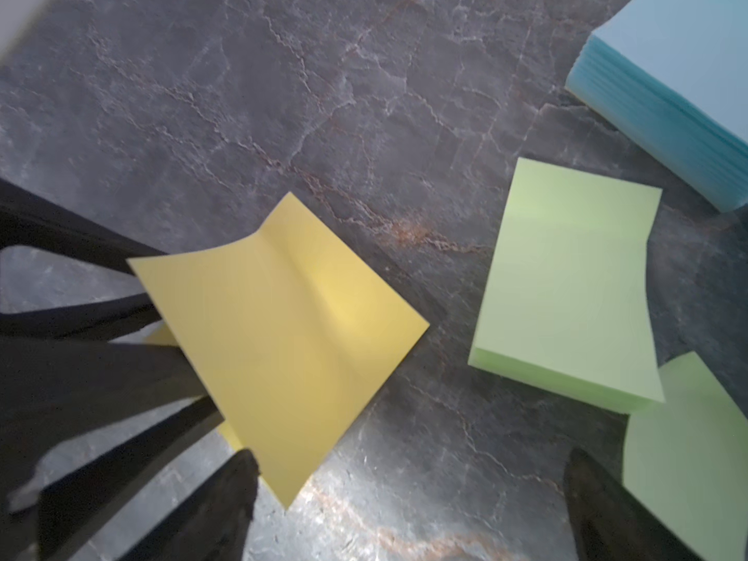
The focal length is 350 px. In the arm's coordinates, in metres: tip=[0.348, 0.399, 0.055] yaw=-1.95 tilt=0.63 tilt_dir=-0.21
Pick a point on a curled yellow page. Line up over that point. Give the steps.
Curled yellow page: at (322, 320)
Spot straight below the gripper: (421, 432)
Error right in the picture: about -0.038 m
Error up in the picture: about 0.040 m
Picture right, in the arm's axes = (cos(yaw), sin(yaw)) = (cos(-1.95), sin(-1.95)) = (-0.370, -0.929)
Picture up, in the arm's axes = (-sin(yaw), cos(yaw)) = (0.929, -0.370)
Move = error right * picture right + error up * picture up = -0.038 * (-0.370, -0.929) + 0.040 * (0.929, -0.370) = (0.051, 0.021) m
Target = tip + move = (0.348, 0.399) + (0.051, 0.021) = (0.399, 0.420) m
Distance to move = sqrt(0.051^2 + 0.021^2) = 0.055 m
Already lined up (within 0.02 m)? 0.055 >= 0.02, so no
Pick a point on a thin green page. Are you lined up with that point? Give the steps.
Thin green page: at (565, 335)
Spot straight below the gripper: (421, 432)
Error right in the picture: about 0.046 m
Error up in the picture: about 0.035 m
Picture right, in the arm's axes = (cos(yaw), sin(yaw)) = (cos(-1.95), sin(-1.95)) = (-0.370, -0.929)
Picture up, in the arm's axes = (-sin(yaw), cos(yaw)) = (0.929, -0.370)
Move = error right * picture right + error up * picture up = 0.046 * (-0.370, -0.929) + 0.035 * (0.929, -0.370) = (0.015, -0.056) m
Target = tip + move = (0.348, 0.399) + (0.015, -0.056) = (0.363, 0.343) m
Distance to move = sqrt(0.015^2 + (-0.056)^2) = 0.058 m
Lined up (within 0.02 m)? 0.058 >= 0.02, so no
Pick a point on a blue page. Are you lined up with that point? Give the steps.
Blue page: at (742, 41)
Spot straight below the gripper: (421, 432)
Error right in the picture: about 0.120 m
Error up in the picture: about 0.135 m
Picture right, in the arm's axes = (cos(yaw), sin(yaw)) = (cos(-1.95), sin(-1.95)) = (-0.370, -0.929)
Picture up, in the arm's axes = (-sin(yaw), cos(yaw)) = (0.929, -0.370)
Move = error right * picture right + error up * picture up = 0.120 * (-0.370, -0.929) + 0.135 * (0.929, -0.370) = (0.081, -0.161) m
Target = tip + move = (0.348, 0.399) + (0.081, -0.161) = (0.429, 0.238) m
Distance to move = sqrt(0.081^2 + (-0.161)^2) = 0.180 m
Lined up (within 0.02 m)? 0.180 >= 0.02, so no
